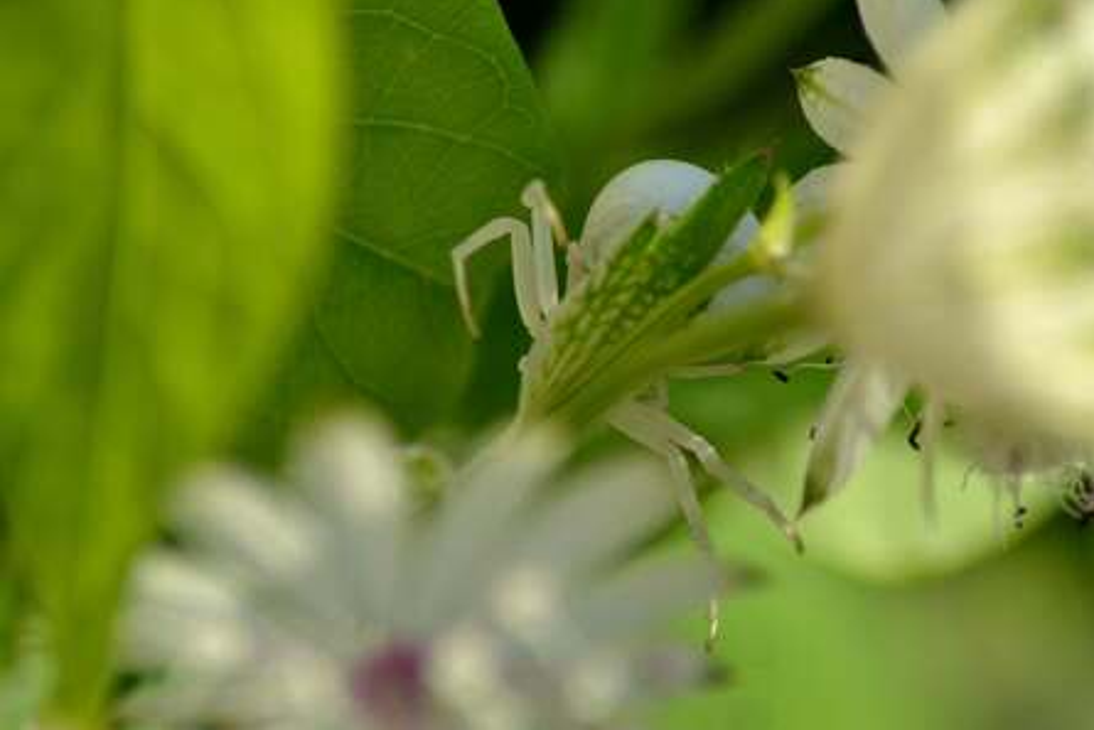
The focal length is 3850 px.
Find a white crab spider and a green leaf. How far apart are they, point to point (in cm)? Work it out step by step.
White crab spider: at (591, 254), depth ≈ 15.3 cm
Green leaf: at (640, 296), depth ≈ 14.0 cm
Offset across the image ≈ 0.3 cm
Depth offset = 15.3 − 14.0 = 1.3 cm
Distance = √(offset across the image² + depth offset²) = √(0.3² + 1.3²) = 1.3 cm
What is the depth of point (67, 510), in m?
0.121
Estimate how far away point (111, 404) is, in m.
0.121
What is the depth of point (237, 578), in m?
0.121
